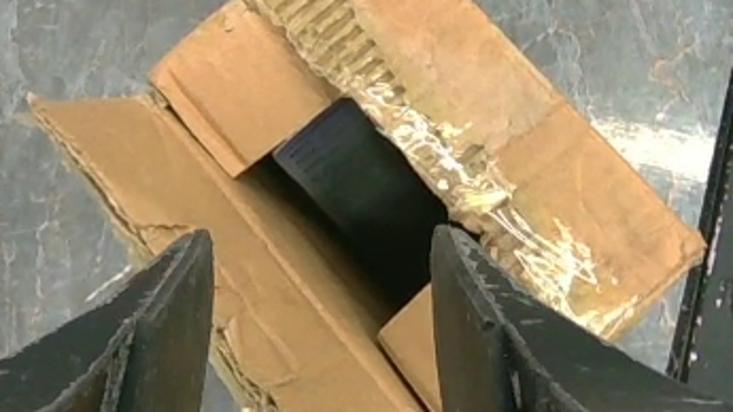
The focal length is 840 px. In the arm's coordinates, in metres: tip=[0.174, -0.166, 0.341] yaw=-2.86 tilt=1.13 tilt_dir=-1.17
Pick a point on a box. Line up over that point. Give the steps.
Box: pixel (355, 20)
Spot straight below the gripper: (470, 311)
Offset right in the image: about -0.016 m
Offset up in the image: about 0.089 m
Image right, in the arm's axes = (cos(yaw), sin(yaw)) = (cos(-2.86), sin(-2.86)) = (-0.961, -0.278)
Image up, in the arm's axes = (-sin(yaw), cos(yaw)) = (0.278, -0.961)
Move = offset right * image right + offset up * image up = -0.016 * (-0.961, -0.278) + 0.089 * (0.278, -0.961) = (0.040, -0.081) m
Goal = tip + move = (0.174, -0.166) + (0.040, -0.081) = (0.214, -0.247) m
Length of the move = sqrt(0.040^2 + (-0.081)^2) = 0.090 m
Lined up already (within 0.02 m)? 0.090 >= 0.02, so no
